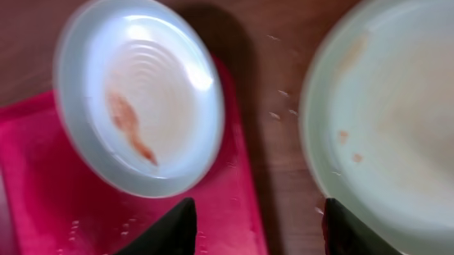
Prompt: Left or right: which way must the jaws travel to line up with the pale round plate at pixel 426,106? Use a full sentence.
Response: The pale round plate at pixel 426,106 is positioned to the gripper's right.

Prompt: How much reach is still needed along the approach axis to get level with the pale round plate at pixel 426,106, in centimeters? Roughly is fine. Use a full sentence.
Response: Only counting the approach direction, the pale round plate at pixel 426,106 is forward of the fingertip plane by 10 cm.

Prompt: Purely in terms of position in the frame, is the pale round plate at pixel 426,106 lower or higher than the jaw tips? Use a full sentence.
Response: The pale round plate at pixel 426,106 is higher in the frame.

